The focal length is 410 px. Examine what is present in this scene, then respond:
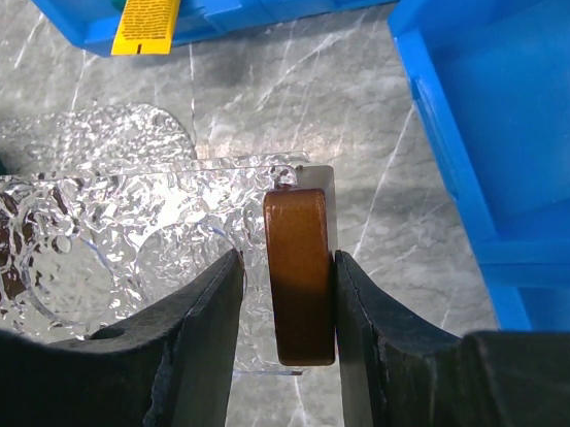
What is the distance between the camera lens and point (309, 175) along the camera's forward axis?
0.137 meters

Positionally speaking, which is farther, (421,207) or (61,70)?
(61,70)

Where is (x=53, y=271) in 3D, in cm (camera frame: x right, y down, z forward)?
(-9.4, 2.4, 16.8)

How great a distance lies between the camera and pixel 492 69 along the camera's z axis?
0.262m

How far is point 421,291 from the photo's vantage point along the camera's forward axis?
0.289 m

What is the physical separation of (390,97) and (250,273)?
0.198m

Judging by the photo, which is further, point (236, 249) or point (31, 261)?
point (31, 261)

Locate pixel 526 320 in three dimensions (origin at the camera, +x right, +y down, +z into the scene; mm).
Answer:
(134, 59, 219)

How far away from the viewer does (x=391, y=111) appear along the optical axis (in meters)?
0.289

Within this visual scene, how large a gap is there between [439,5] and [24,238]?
22.9cm

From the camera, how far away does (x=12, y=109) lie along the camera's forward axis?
0.404 meters

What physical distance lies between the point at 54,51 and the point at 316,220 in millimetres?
378

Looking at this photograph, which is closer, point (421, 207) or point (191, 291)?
point (191, 291)

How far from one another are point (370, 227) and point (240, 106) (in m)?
0.140

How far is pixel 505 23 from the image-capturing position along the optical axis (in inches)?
10.13

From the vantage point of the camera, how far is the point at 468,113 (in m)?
0.269

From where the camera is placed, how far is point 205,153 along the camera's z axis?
33.9 cm

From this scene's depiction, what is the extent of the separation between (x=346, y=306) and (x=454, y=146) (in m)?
0.162

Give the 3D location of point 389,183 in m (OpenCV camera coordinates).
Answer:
(0.076, -0.022, 0.292)

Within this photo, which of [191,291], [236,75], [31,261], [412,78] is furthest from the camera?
[236,75]

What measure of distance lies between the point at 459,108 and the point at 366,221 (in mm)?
101

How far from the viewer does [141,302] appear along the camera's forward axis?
0.162m

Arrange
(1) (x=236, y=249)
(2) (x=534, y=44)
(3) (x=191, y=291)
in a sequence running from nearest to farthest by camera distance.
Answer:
(3) (x=191, y=291) < (1) (x=236, y=249) < (2) (x=534, y=44)
